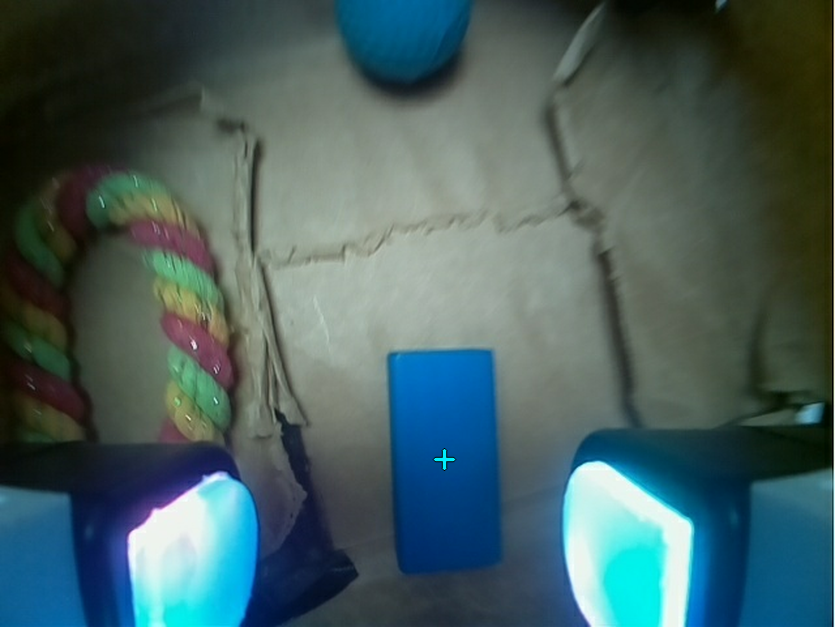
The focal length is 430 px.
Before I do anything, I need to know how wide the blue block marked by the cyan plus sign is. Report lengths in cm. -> 2.9 cm
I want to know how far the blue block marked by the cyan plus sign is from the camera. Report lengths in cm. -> 11.6 cm
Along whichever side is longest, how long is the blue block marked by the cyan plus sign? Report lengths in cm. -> 6.0 cm
